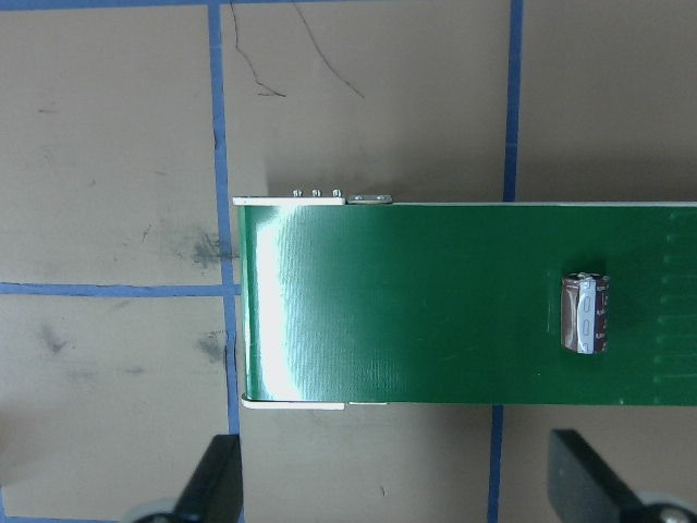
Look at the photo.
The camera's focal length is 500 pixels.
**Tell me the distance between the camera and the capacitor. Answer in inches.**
14 inches

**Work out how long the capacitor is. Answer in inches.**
2 inches

